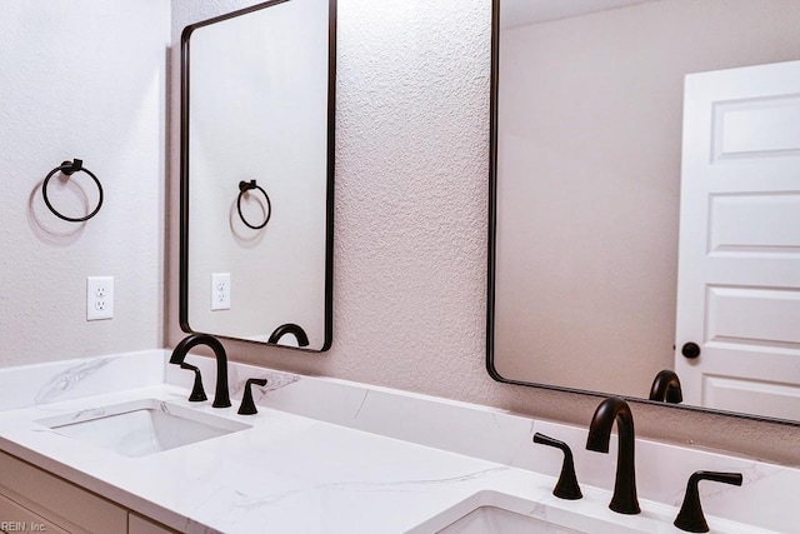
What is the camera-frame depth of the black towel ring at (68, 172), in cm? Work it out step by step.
Edge pixels: (73, 158), (73, 223)
Actual size across the line of sight ≈ 16.5 cm
Size in the image = 223 - 158 = 65 px
Focal length ≈ 650 px
Depth = focal length · actual size / size in the image = 650 · 16.5 / 65 = 165.0 cm
